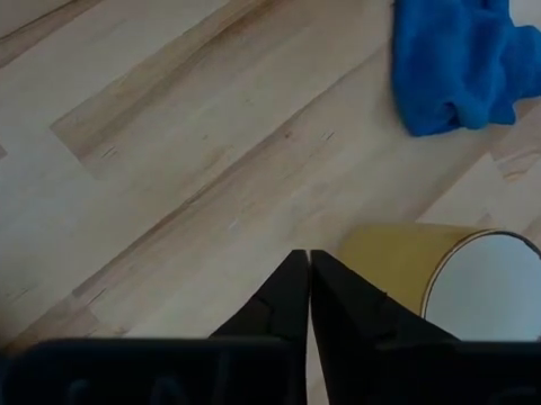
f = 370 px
farther item, the point at column 514, row 206 vs the point at column 135, row 86:
point at column 514, row 206
depth at the point at column 285, row 226 (meters):
0.285
the point at column 313, row 165 camera depth (meters):
0.290
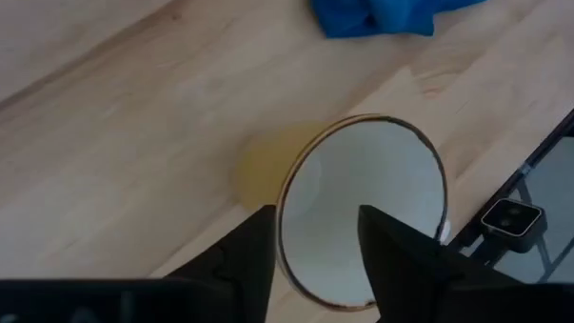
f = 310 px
farther item, the point at column 515, row 221 vs the point at column 209, row 230:
point at column 515, row 221
depth at the point at column 202, row 171 (meters):
0.225
the point at column 301, row 96 camera depth (meters):
0.248
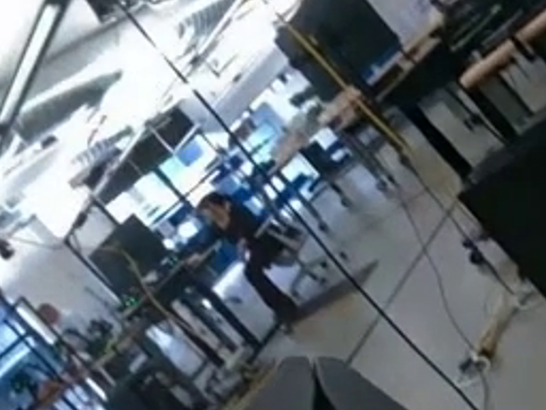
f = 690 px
farther item, the point at column 500, row 325 vs the point at column 212, row 310:
point at column 212, row 310
depth at the point at column 37, row 216 (meters):
5.025
the point at column 203, row 280 camera depth (meters):
4.688
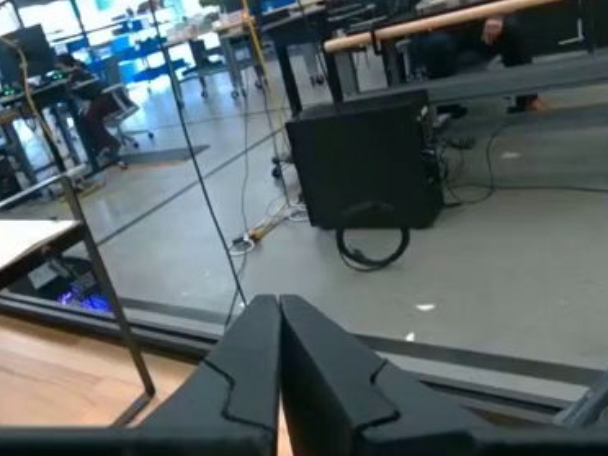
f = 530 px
farther item, the point at column 206, row 71 vs the point at column 564, row 41:
point at column 206, row 71
depth at the point at column 527, row 239 (meters):
2.268
the point at column 20, row 35 camera depth (meters):
3.507
